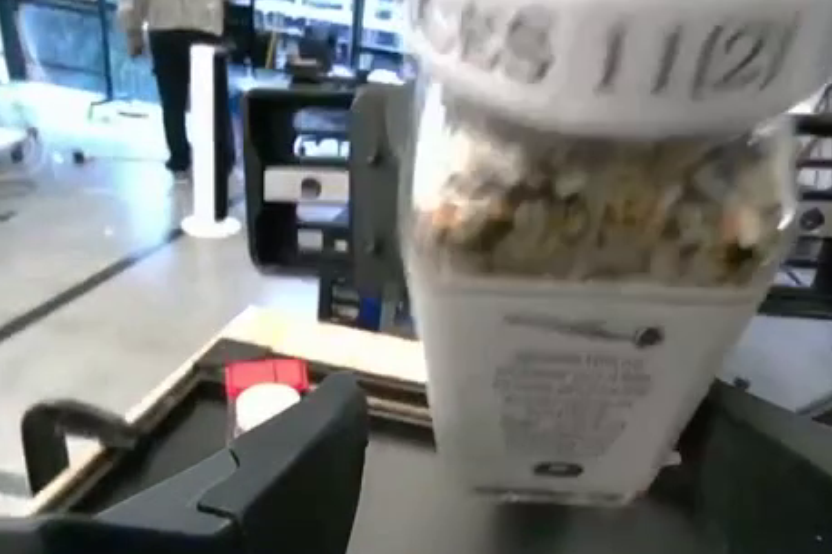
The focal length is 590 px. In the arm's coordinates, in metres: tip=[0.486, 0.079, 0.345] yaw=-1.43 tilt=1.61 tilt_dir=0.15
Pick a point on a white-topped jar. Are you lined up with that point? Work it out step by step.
White-topped jar: at (596, 215)
Where the gripper would land if lowered straight down: (511, 453)
Offset right in the image ≈ 0.000 m
Offset up in the image ≈ -0.030 m (measured in the arm's xy plane; from this camera angle, the point appears above the landing spot)
Image right, in the arm's axes = (cos(yaw), sin(yaw)) = (cos(-1.43), sin(-1.43)) = (0.140, -0.990)
Image up, in the arm's axes = (-sin(yaw), cos(yaw)) = (0.990, 0.140)
Move = offset right × image right + offset up × image up = 0.000 × (0.140, -0.990) + (-0.030) × (0.990, 0.140) = (-0.030, -0.004) m
Target = tip + move = (0.486, 0.079) + (-0.030, -0.004) = (0.456, 0.075) m
Length of the move = √((-0.030)² + (-0.004)²) = 0.030 m
Lined up (within 0.02 m)? 0.030 ≥ 0.02, so no
